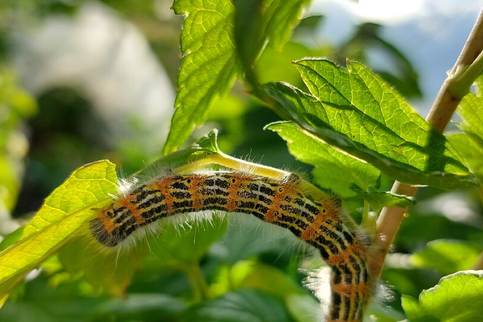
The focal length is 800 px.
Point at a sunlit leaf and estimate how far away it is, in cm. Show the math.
Pixel: (369, 124)
Opposite edges: (266, 85), (473, 181)
Size in the image = √((473 - 266)² + (181 - 85)²) = 228 px
Real size ≈ 2.7 cm
Depth = focal length × real size / size in the image = 800 × 2.7 / 228 = 9.5 cm
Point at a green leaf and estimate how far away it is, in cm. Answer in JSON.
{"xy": [202, 38], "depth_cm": 10.1}
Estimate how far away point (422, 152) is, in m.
0.095
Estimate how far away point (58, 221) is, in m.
0.097
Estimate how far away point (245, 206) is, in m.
0.142
